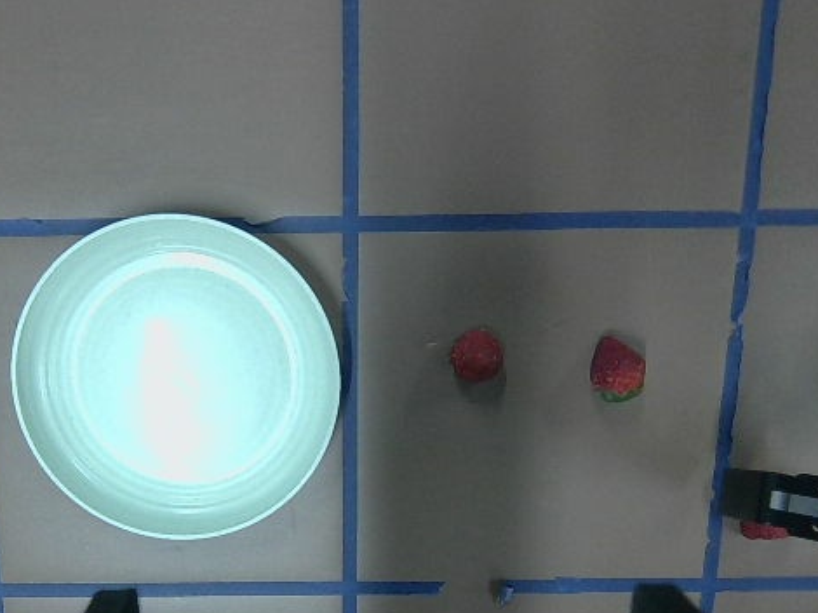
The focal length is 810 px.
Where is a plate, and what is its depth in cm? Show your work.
Location: (174, 366)
Opposite edges: (11, 377), (338, 377)
Size in the image = 338 - 11 = 327 px
Actual size ≈ 19.5 cm
Distance = focal length × actual size / size in the image = 810 × 19.5 / 327 = 48.3 cm
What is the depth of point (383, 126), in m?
0.472
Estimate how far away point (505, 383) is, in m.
0.507
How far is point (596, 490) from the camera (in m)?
0.523
